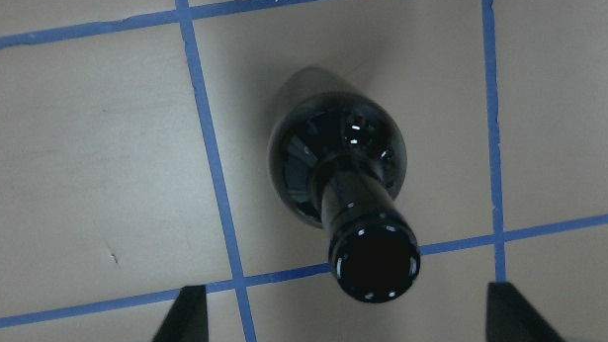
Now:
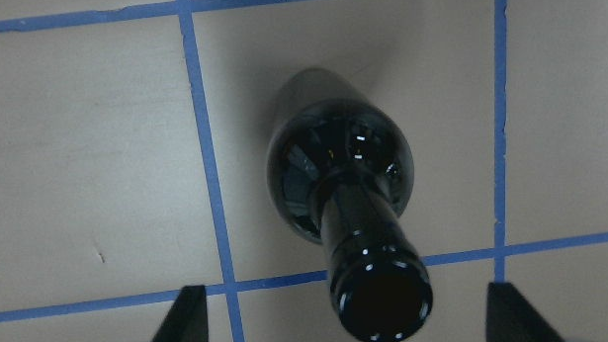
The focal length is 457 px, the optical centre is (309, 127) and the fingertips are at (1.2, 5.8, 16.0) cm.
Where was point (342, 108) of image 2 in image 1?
[337, 100]
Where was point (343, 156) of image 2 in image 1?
[339, 142]
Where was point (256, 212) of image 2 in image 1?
[262, 208]
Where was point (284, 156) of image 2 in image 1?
[284, 148]
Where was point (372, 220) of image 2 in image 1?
[364, 195]
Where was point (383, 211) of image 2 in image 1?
[375, 189]
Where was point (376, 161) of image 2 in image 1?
[370, 147]
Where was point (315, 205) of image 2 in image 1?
[315, 189]
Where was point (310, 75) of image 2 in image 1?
[308, 74]
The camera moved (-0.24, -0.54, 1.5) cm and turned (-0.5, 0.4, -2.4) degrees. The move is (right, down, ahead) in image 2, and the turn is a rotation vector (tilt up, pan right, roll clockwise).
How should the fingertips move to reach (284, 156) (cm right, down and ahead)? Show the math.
Same point in image 1: (284, 148)
Lens distortion: small
With the camera's turn undone = (284, 148) rotated by (0.5, -0.4, 2.4) degrees = (280, 143)
Disparity in y = 143 - 156 = -13 px
Pixels from centre = 143 - 127 = 16 px
Depth = (focal length * move down - pixels from centre * move ahead) / disparity = (457 * (-0.54) - 16 * 1.5) / (-13) = (-246.78 - 24) / (-13) = -270.78 / (-13) = 20.8 cm
Right of the camera = (x - centre x) * depth / focal length = (284 - 309) * 20.8 / 457 = -1.1 cm
Down from the camera = (y - centre y) * depth / focal length = (156 - 127) * 20.8 / 457 = 1.3 cm
From the fingertips = (right, down, depth) - fingertips = (-1.1, 1.3, 20.8) - (1.2, 5.8, 16.0) = (-2.3, -4.5, 4.8) cm
Between the fingers? no
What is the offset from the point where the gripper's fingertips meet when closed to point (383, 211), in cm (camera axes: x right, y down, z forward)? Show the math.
Same point in image 1: (375, 189)
Lens distortion: small
With the camera's turn undone = (375, 189) rotated by (0.5, -0.4, 2.4) degrees = (369, 188)
Disparity in y = 188 - 211 = -23 px
Pixels from centre = 188 - 127 = 61 px
Depth = (focal length * move down - pixels from centre * move ahead) / disparity = (457 * (-0.54) - 61 * 1.5) / (-23) = (-246.78 - 91.5) / (-23) = -338.28 / (-23) = 14.7 cm
Right of the camera = (x - centre x) * depth / focal length = (383 - 309) * 14.7 / 457 = 2.4 cm
Down from the camera = (y - centre y) * depth / focal length = (211 - 127) * 14.7 / 457 = 2.7 cm
From the fingertips = (right, down, depth) - fingertips = (2.4, 2.7, 14.7) - (1.2, 5.8, 16.0) = (1.2, -3.1, -1.3) cm
Between the fingers? no
